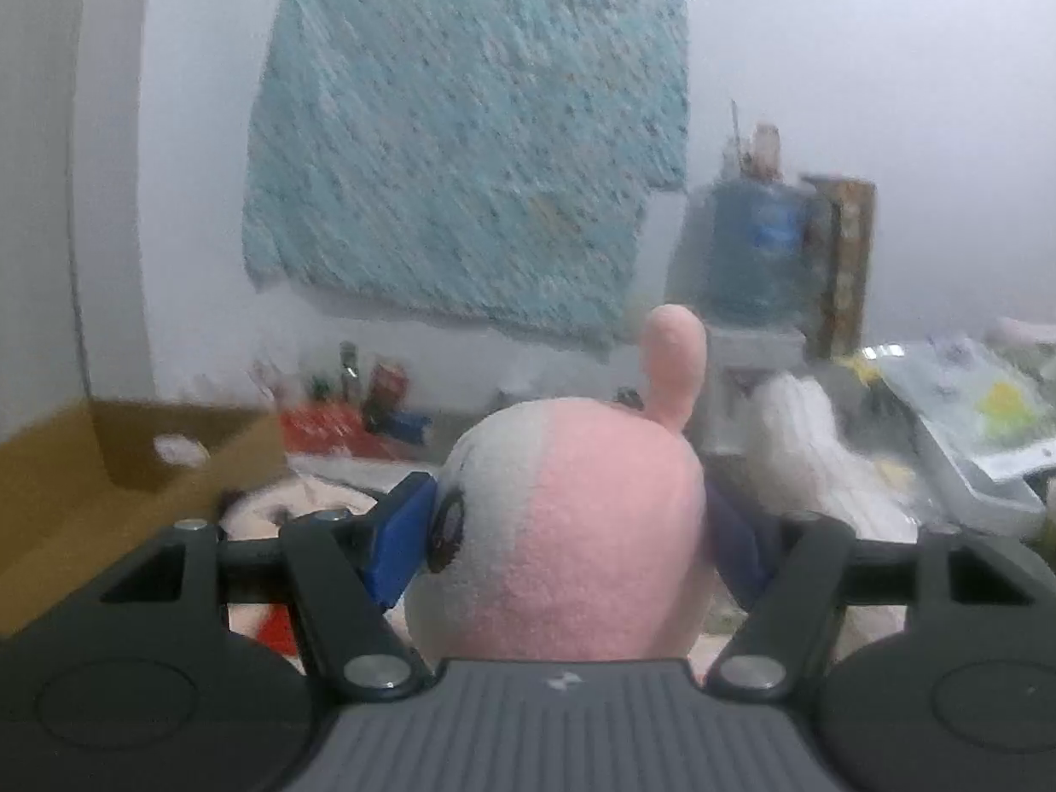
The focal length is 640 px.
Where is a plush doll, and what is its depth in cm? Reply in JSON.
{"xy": [566, 547], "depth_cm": 10.8}
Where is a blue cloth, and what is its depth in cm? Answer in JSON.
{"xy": [467, 119], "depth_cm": 181.3}
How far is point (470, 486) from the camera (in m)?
0.121
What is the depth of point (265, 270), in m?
1.934
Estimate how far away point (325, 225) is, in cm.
188.5
